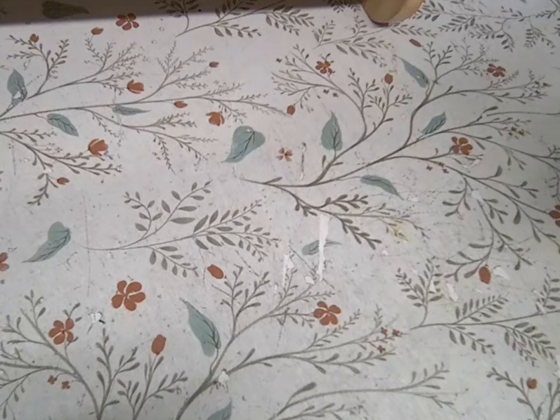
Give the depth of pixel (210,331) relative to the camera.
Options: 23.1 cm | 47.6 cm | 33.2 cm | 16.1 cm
23.1 cm
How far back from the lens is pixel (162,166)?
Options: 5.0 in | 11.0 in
11.0 in
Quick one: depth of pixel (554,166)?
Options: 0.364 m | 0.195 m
0.364 m
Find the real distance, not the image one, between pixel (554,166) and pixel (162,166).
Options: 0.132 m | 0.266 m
0.266 m
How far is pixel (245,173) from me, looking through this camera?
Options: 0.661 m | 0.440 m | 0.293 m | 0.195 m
0.293 m
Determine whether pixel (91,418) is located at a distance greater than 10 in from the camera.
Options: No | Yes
No
